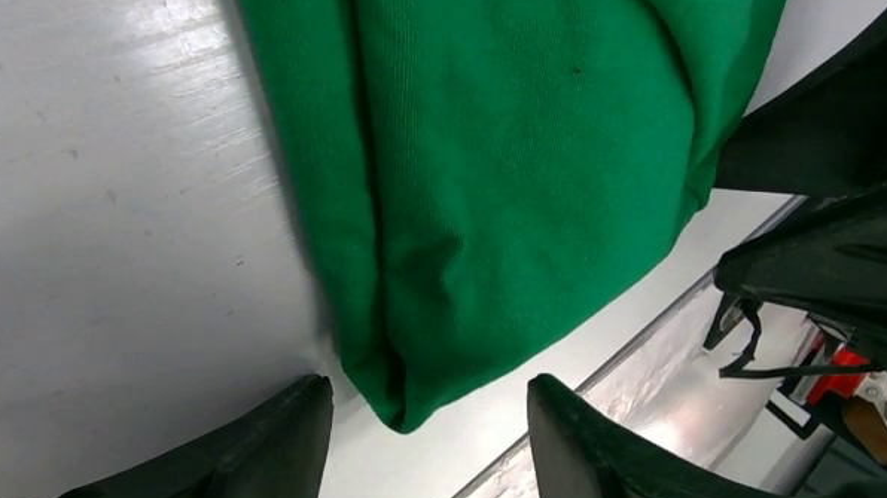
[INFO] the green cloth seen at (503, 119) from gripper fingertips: 7 centimeters.
